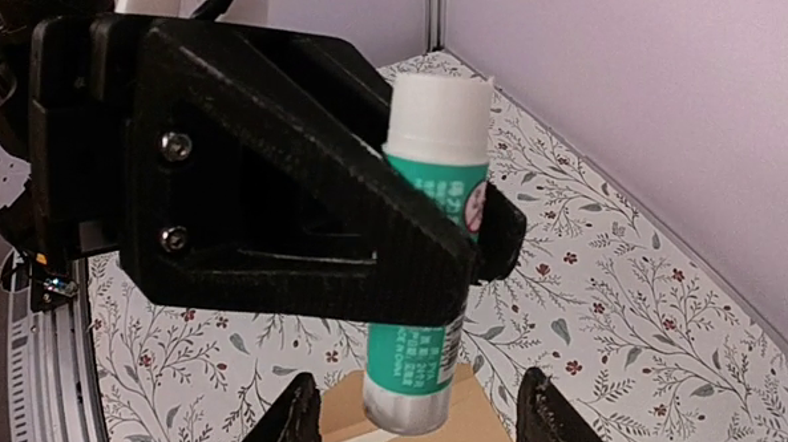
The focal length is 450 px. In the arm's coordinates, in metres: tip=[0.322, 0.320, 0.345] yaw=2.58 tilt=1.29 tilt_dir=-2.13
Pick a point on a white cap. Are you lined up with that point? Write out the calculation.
White cap: pixel (440, 112)
Where the gripper would land if lowered straight down: (417, 390)
Error right in the picture ≈ 0.004 m
Error up in the picture ≈ 0.023 m
Picture right, in the arm's axes = (cos(yaw), sin(yaw)) = (cos(2.58), sin(2.58)) = (-0.846, 0.533)
Picture up, in the arm's axes = (-sin(yaw), cos(yaw)) = (-0.533, -0.846)
Move = error right * picture right + error up * picture up = 0.004 * (-0.846, 0.533) + 0.023 * (-0.533, -0.846) = (-0.016, -0.017) m
Target = tip + move = (0.322, 0.320) + (-0.016, -0.017) = (0.306, 0.303) m
Length of the move = sqrt((-0.016)^2 + (-0.017)^2) = 0.023 m
Lined up (within 0.02 m)? 0.023 >= 0.02, so no
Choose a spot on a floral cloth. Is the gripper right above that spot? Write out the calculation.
Floral cloth: pixel (670, 370)
Where the gripper would land if lowered straight down: (417, 390)
Error right in the picture ≈ 0.274 m
Error up in the picture ≈ 0.109 m
Picture right, in the arm's axes = (cos(yaw), sin(yaw)) = (cos(2.58), sin(2.58)) = (-0.846, 0.533)
Picture up, in the arm's axes = (-sin(yaw), cos(yaw)) = (-0.533, -0.846)
Move = error right * picture right + error up * picture up = 0.274 * (-0.846, 0.533) + 0.109 * (-0.533, -0.846) = (-0.290, 0.054) m
Target = tip + move = (0.322, 0.320) + (-0.290, 0.054) = (0.032, 0.374) m
Length of the move = sqrt((-0.290)^2 + 0.054^2) = 0.295 m
Lined up (within 0.02 m)? 0.295 >= 0.02, so no
